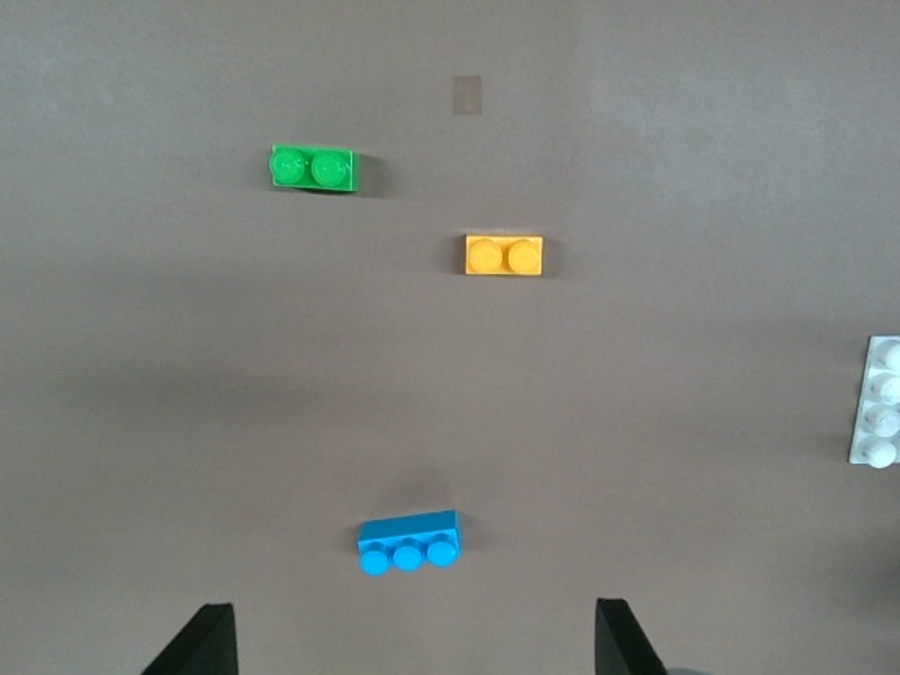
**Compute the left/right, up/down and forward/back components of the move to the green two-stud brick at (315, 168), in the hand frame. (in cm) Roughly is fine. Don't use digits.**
Ten centimetres to the left, twenty centimetres up, thirty-two centimetres forward

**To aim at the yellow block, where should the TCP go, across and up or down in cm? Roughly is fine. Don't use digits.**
Four centimetres to the right, fourteen centimetres up

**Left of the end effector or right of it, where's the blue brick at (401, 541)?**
Left

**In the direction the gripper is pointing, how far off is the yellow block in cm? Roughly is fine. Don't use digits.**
Thirty-four centimetres

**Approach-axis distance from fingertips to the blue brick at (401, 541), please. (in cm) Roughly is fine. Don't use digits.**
Forty-one centimetres

